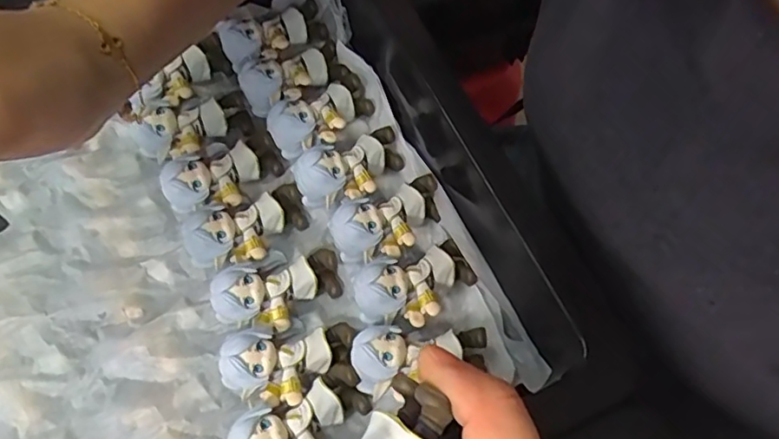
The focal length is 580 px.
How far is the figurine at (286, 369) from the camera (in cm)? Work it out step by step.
Opposite edges: (218, 370), (348, 360)
Real size ≈ 6.1 cm
Size in pixels = √((348 − 218)² + (370 − 360)²) = 130 px
Depth = focal length × real size ÷ size in pixels = 580 × 6.1 ÷ 130 = 27.2 cm
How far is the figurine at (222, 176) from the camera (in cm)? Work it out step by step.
Opposite edges: (166, 199), (274, 153)
Real size ≈ 6.4 cm
Size in pixels = √((274 − 166)² + (199 − 153)²) = 117 px
Depth = focal length × real size ÷ size in pixels = 580 × 6.4 ÷ 117 = 31.7 cm
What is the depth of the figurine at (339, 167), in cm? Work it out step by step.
Opposite edges: (297, 187), (401, 155)
Real size ≈ 5.9 cm
Size in pixels = √((401 − 297)² + (187 − 155)²) = 109 px
Depth = focal length × real size ÷ size in pixels = 580 × 5.9 ÷ 109 = 31.4 cm
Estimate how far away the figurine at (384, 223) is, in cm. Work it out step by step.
Opposite edges: (332, 239), (436, 207)
Real size ≈ 5.7 cm
Size in pixels = √((436 − 332)² + (239 − 207)²) = 109 px
Depth = focal length × real size ÷ size in pixels = 580 × 5.7 ÷ 109 = 30.3 cm
